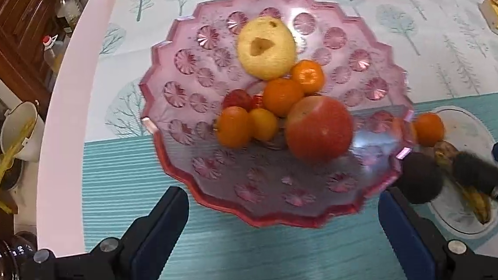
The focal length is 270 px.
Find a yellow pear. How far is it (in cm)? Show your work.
Position in the image: (265, 47)
Opposite edges: (240, 61), (292, 35)
Apparent size = sqrt((292 - 240)^2 + (61 - 35)^2) = 58 px
Actual size ≈ 6.3 cm
Distance = focal length * actual size / apparent size = 270 * 6.3 / 58 = 29.3 cm
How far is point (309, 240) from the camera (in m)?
0.25
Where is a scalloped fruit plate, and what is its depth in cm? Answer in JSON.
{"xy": [259, 182], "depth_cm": 24.0}
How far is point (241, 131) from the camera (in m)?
0.25
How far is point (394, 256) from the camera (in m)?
0.25
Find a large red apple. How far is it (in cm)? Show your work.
Position in the image: (319, 129)
Opposite edges: (285, 129), (352, 129)
Apparent size = 352 - 285 = 67 px
Actual size ≈ 6.2 cm
Distance = focal length * actual size / apparent size = 270 * 6.2 / 67 = 25.0 cm
